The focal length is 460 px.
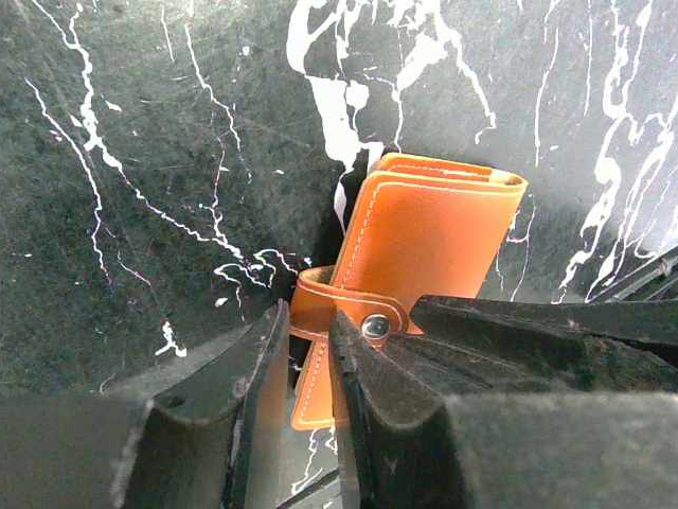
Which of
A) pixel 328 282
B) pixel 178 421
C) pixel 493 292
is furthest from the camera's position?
pixel 493 292

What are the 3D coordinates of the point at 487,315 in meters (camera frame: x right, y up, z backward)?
(0.042, -0.017, -0.131)

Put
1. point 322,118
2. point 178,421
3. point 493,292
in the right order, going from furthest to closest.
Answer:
1. point 493,292
2. point 322,118
3. point 178,421

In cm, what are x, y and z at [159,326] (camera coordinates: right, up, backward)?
(-5.4, -2.1, -13.3)

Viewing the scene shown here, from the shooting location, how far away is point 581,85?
7.32 inches

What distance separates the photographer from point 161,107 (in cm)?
10.4

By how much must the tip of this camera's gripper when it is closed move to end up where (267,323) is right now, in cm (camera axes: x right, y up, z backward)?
(-0.8, 0.1, 2.7)

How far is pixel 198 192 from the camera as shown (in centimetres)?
11.9

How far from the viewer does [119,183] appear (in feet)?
0.351

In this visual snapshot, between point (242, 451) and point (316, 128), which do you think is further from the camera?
point (316, 128)

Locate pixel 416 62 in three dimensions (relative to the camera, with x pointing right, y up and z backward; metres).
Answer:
(0.023, 0.057, -0.137)

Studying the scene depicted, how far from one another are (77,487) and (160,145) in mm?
93

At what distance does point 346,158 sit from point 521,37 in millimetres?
74

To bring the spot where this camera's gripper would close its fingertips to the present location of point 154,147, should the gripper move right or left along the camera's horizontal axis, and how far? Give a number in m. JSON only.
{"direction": "left", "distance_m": 0.033}

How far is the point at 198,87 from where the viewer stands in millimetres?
106

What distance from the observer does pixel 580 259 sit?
0.267 m

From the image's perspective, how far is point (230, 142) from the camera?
117 mm

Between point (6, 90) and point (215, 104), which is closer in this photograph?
point (6, 90)

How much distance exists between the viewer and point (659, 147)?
0.249m

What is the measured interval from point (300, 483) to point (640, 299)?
0.280m

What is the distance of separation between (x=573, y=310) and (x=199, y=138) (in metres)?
0.105

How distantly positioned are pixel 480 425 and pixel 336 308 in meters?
0.115

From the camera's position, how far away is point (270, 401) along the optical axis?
0.351ft

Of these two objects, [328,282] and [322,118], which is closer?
[322,118]

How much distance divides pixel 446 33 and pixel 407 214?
0.179ft

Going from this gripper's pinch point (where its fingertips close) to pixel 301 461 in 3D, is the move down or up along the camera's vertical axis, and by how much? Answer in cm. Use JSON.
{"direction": "down", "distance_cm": 7.9}

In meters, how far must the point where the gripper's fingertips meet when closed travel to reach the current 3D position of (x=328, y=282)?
0.014
